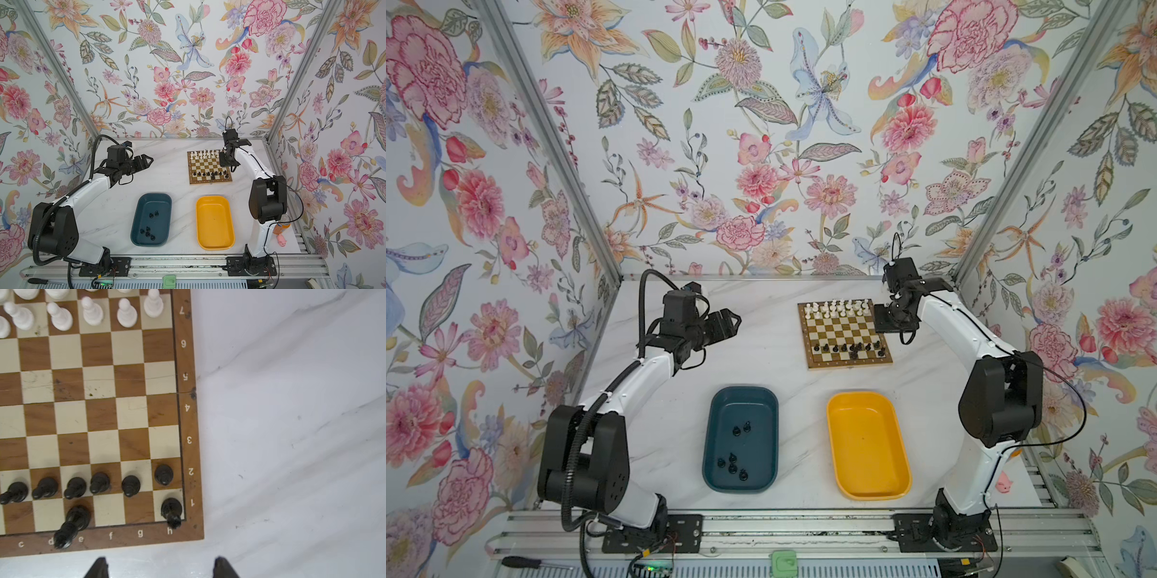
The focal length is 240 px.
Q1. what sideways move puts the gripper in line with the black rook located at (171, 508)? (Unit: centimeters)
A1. 1.2 to the right

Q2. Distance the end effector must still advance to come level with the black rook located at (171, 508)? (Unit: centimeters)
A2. 8.6

